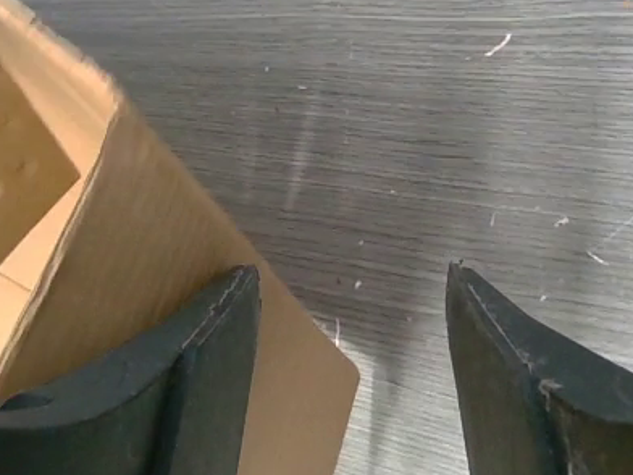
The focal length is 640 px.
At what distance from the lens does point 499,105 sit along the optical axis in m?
0.24

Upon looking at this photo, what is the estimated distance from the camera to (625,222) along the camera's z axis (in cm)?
21.7

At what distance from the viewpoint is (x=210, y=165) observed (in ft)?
0.99

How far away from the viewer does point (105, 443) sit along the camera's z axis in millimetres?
65

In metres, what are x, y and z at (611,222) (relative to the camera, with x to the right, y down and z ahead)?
(0.105, -0.005, 0.219)

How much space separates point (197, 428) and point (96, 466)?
37 mm

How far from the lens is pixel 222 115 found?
11.83 inches

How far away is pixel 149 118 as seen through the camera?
322mm

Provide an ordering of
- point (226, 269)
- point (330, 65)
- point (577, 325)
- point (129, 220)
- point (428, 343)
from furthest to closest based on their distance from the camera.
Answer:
point (330, 65) > point (428, 343) > point (577, 325) > point (226, 269) > point (129, 220)

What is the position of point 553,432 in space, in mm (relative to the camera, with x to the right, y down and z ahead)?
(26, 21, 69)

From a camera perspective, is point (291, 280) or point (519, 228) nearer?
point (519, 228)

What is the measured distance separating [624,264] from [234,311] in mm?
154

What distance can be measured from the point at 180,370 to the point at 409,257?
0.17 meters

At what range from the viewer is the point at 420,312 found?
25.3cm

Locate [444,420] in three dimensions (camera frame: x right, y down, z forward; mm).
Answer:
(50, 71, 248)

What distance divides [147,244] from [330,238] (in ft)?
0.50

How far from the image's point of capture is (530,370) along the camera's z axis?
8.4 cm

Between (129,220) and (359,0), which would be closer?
(129,220)

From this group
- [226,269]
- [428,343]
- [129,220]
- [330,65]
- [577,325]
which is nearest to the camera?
[129,220]

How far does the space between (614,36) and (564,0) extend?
0.02 m

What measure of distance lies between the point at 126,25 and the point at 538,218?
23.2 cm

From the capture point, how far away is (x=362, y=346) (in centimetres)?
26.5

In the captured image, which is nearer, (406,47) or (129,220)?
(129,220)
